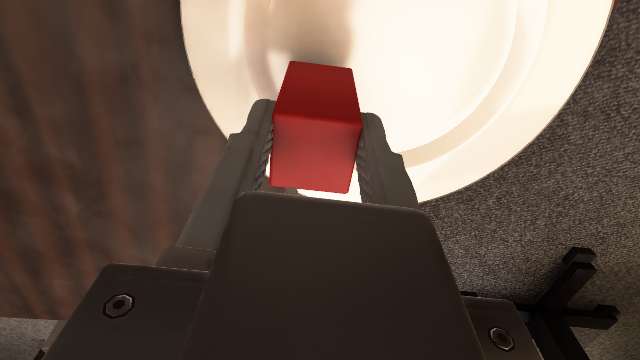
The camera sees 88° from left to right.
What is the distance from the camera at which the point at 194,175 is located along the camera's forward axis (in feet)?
0.932

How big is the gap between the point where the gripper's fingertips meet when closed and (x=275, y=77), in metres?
0.080

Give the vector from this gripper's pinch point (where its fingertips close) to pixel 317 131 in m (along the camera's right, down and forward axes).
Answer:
(0.001, 0.008, -0.021)

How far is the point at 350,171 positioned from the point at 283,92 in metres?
0.050

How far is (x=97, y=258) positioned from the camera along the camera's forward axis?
0.348m

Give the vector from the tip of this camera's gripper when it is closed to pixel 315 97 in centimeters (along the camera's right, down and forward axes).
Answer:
(0.0, -1.1, -0.6)

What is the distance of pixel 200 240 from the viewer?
0.269 ft

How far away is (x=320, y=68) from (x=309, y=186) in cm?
7.9

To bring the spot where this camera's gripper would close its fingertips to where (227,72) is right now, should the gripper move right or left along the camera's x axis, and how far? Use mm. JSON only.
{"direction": "left", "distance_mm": 60}

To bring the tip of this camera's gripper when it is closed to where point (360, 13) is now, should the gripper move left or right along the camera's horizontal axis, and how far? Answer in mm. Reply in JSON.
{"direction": "right", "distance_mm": 27}

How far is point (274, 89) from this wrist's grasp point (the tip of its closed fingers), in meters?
0.080

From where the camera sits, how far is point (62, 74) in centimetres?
23.4

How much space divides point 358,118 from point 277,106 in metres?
0.036

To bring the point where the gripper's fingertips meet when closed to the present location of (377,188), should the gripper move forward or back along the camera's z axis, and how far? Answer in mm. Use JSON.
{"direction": "back", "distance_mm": 54}

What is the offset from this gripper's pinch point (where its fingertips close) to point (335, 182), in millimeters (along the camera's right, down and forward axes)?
(9, 31, -5)

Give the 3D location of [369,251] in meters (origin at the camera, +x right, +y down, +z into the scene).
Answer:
(0.007, 0.009, 0.044)

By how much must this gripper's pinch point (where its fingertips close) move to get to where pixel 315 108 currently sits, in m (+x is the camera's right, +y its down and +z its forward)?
(0.000, -0.003, -0.017)

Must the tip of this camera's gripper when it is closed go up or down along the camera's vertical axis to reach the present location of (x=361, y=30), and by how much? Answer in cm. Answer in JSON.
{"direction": "up", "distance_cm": 6.6}

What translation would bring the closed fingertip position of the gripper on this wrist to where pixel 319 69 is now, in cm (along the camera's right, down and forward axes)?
(0.1, -3.6, 3.0)

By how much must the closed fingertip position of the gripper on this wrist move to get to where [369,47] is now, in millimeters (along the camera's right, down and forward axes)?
(34, -57, 50)
